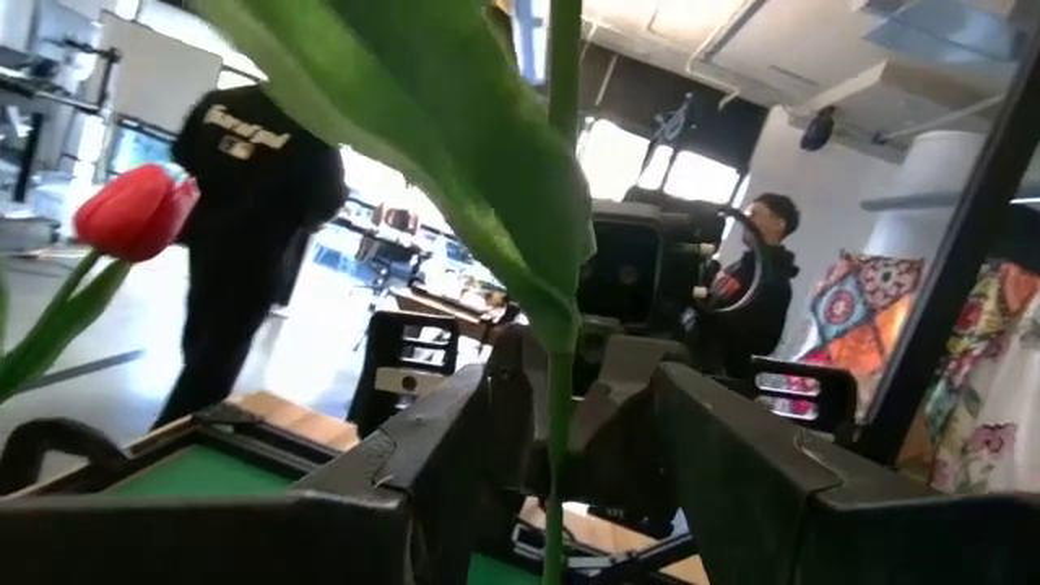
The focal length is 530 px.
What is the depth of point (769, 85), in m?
4.788
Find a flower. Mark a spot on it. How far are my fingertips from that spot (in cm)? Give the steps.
Where the fingertips would meet: at (574, 390), depth ≈ 11.0 cm
Flower: at (127, 220), depth ≈ 21.2 cm
Ahead = object depth − fingertip depth = 21.2 − 11.0 = 10.2 cm
Right of the fingertips ≈ -17.2 cm
Down from the fingertips ≈ -5.1 cm
Straight-line distance = √(ahead² + right² + down²) = √(10.2² + (-17.2)² + (-5.1)²) = 20.6 cm
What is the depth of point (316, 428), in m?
0.726
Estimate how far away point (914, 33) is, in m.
2.822
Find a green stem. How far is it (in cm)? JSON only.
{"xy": [561, 359], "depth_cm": 10.1}
